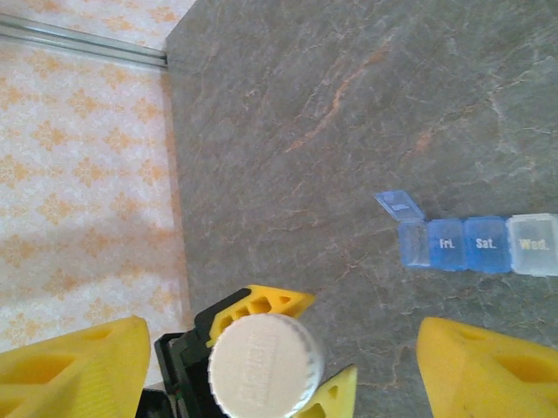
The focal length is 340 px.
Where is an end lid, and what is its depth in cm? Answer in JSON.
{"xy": [398, 205], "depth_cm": 27.7}
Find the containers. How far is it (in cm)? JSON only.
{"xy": [475, 244], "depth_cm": 24.8}
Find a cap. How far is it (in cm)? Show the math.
Position in the image: (264, 366)
Edge pixels: (208, 364), (323, 364)
Apparent size = 323 - 208 = 115 px
Real size ≈ 4.6 cm
Distance from the camera = focal length * real size / apparent size = 340 * 4.6 / 115 = 13.6 cm
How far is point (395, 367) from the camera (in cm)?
33.6
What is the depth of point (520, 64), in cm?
24.0
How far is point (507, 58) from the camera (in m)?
0.245
